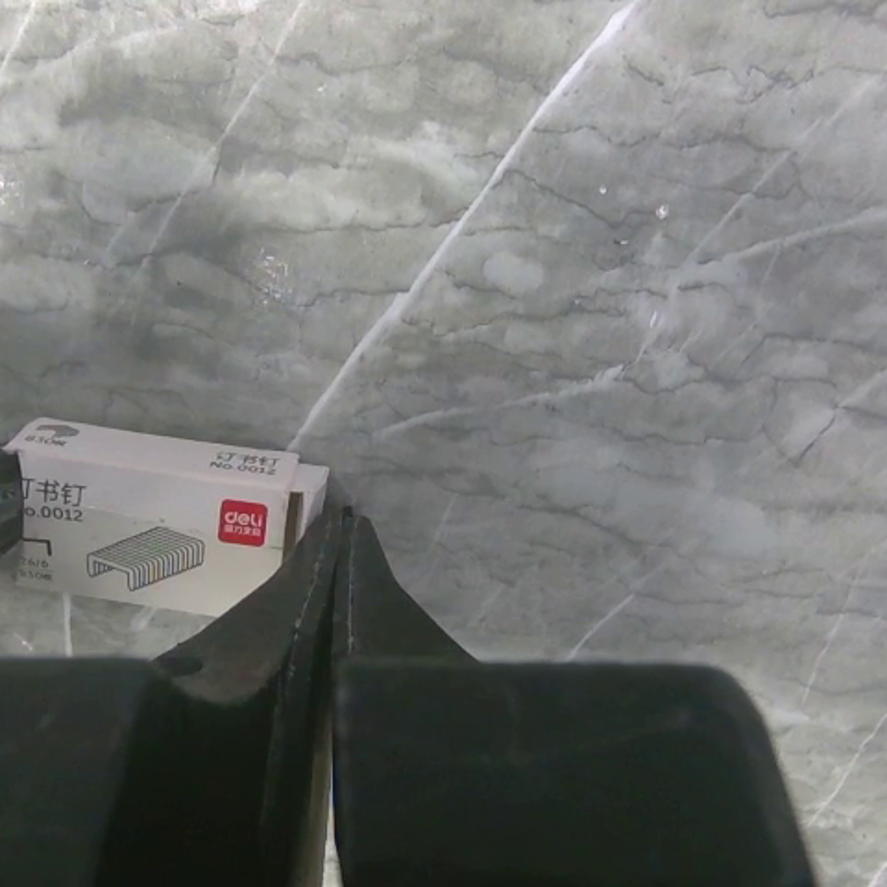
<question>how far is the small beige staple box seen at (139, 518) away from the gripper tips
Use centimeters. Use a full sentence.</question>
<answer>The Euclidean distance from the gripper fingertips to the small beige staple box seen at (139, 518) is 4.0cm.</answer>
